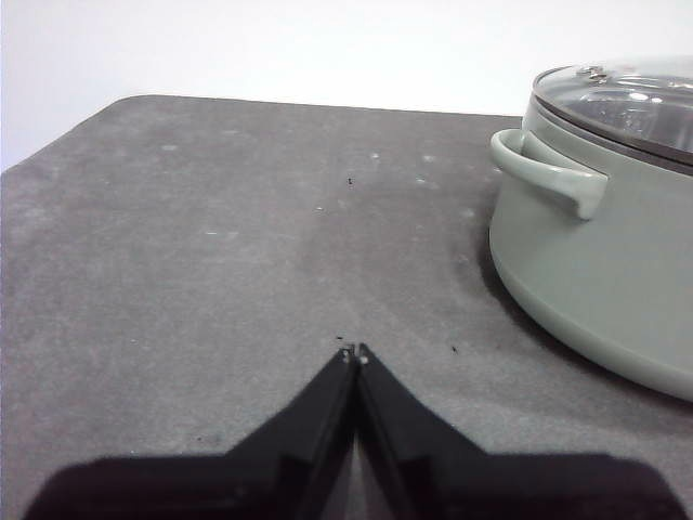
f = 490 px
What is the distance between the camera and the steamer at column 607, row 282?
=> roughly 10 inches
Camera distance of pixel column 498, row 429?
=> roughly 10 inches
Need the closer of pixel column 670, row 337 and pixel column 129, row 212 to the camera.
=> pixel column 670, row 337
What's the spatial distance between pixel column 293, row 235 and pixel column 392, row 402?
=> roughly 13 inches
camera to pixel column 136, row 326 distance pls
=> roughly 12 inches
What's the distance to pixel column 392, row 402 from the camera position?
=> roughly 4 inches
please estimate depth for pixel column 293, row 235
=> roughly 16 inches
